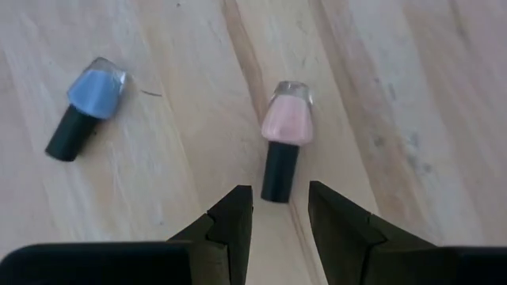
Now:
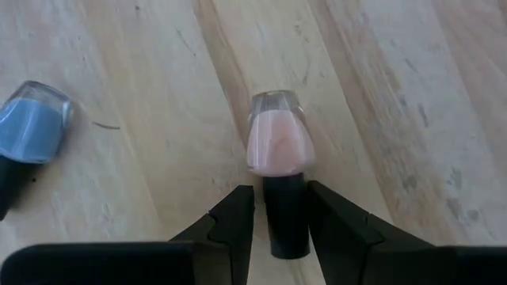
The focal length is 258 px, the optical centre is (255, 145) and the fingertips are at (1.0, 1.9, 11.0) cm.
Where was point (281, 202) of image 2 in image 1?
[280, 160]
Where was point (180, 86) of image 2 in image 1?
[208, 65]
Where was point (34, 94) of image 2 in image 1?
[102, 67]
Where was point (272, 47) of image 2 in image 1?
[279, 36]
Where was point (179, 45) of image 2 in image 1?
[209, 33]
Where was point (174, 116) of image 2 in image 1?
[203, 88]
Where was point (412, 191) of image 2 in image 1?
[381, 148]
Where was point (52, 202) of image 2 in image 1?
[108, 150]
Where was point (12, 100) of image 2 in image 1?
[86, 71]
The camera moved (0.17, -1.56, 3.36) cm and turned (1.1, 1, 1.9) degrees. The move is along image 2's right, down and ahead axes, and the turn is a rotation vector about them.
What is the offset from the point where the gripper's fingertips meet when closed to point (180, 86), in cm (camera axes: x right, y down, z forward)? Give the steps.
Match in image 1: (208, 65)
Lens distortion: small
With the camera's turn undone = (208, 65) rotated by (-1.1, -1, -1.9) degrees = (201, 72)
Parallax in x = 201 - 180 = 21 px
Pixels from centre = 201 - 255 = -54 px
Depth = (focal length * move right - pixels from centre * move ahead) / parallax = (258 * 0.17 - (-54) * 3.36) / 21 = (43.86 - (-181.44)) / 21 = 225.3 / 21 = 10.7 cm
Right of the camera = (x - centre x) * depth / focal length = (180 - 255) * 10.7 / 258 = -3.1 cm
Down from the camera = (y - centre y) * depth / focal length = (86 - 145) * 10.7 / 258 = -2.4 cm
Offset = (right, down, depth) - fingertips = (-3.1, -2.4, 10.7) - (1.0, 1.9, 11.0) = (-4.1, -4.3, -0.3) cm
If I closed now, would that point be between the fingertips? no
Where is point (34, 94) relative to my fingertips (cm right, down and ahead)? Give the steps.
Match in image 1: (102, 67)
Lens distortion: small
With the camera's turn undone = (102, 67) rotated by (-1.1, -1, -1.9) degrees = (94, 77)
Parallax in x = 94 - 34 = 60 px
Pixels from centre = 94 - 255 = -161 px
Depth = (focal length * move right - pixels from centre * move ahead) / parallax = (258 * 0.17 - (-161) * 3.36) / 60 = (43.86 - (-540.96)) / 60 = 584.82 / 60 = 9.7 cm
Right of the camera = (x - centre x) * depth / focal length = (34 - 255) * 9.7 / 258 = -8.3 cm
Down from the camera = (y - centre y) * depth / focal length = (94 - 145) * 9.7 / 258 = -1.9 cm
Offset = (right, down, depth) - fingertips = (-8.3, -1.9, 9.7) - (1.0, 1.9, 11.0) = (-9.3, -3.8, -1.3) cm
If I closed now, would that point be between the fingertips? no
